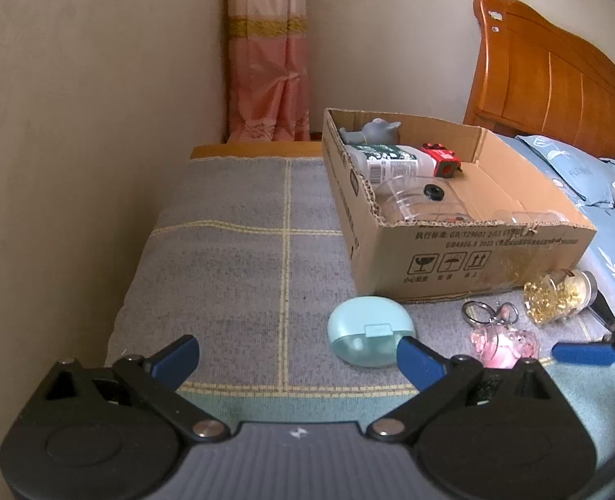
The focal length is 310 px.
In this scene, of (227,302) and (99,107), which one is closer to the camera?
(227,302)

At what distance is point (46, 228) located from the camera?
18.0 centimetres

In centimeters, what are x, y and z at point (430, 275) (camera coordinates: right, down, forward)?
(8.8, 1.8, 20.7)

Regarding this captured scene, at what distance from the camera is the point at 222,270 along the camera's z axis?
23.9 cm

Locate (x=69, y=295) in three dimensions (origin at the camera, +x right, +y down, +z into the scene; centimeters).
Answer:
(-21.1, 3.8, 21.0)

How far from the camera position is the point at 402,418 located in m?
0.060

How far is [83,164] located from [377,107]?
3.819 ft

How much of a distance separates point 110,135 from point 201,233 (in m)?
0.161

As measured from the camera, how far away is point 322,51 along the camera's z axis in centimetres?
98.6

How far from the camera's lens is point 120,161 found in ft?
0.977

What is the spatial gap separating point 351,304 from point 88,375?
0.161 metres

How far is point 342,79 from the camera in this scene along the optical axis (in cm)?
106.6

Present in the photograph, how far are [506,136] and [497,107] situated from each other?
0.446 ft

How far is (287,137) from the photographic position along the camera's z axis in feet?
2.857

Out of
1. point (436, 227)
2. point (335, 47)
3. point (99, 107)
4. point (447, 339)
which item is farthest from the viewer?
point (335, 47)

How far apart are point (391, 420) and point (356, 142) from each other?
32.2 centimetres

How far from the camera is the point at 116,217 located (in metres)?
0.296

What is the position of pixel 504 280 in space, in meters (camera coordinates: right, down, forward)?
(0.170, 0.024, 0.224)

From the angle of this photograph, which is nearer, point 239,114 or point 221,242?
point 221,242

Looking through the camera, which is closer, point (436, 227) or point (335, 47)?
point (436, 227)

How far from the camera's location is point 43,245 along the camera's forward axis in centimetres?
17.6

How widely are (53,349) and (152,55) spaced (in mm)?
387

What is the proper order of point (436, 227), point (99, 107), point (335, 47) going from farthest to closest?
1. point (335, 47)
2. point (99, 107)
3. point (436, 227)
